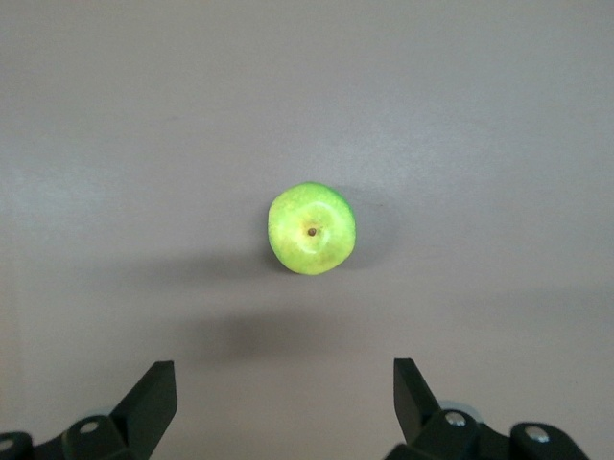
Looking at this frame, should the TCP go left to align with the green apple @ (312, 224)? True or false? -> False
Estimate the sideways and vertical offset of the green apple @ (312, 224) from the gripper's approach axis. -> 0.6 inches right, then 1.9 inches up
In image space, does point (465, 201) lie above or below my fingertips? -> Above
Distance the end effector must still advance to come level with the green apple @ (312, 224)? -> 5.5 inches
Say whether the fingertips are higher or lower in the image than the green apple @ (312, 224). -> Lower
